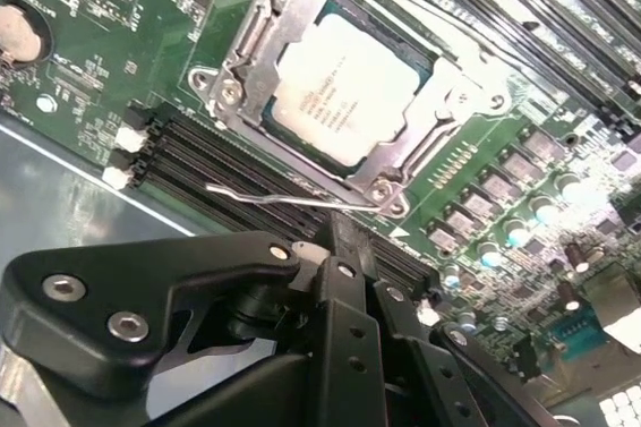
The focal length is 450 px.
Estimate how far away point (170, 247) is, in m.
0.095
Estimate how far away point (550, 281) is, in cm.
20.5
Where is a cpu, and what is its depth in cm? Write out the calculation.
Position in the image: (341, 91)
Endpoints: (286, 55), (399, 129)
Apparent size = sqrt((399 - 286)^2 + (129 - 55)^2) = 135 px
True size: about 4.8 cm
Distance from the camera = focal length * true size / apparent size = 450 * 4.8 / 135 = 16.0 cm
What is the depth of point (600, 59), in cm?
14.4
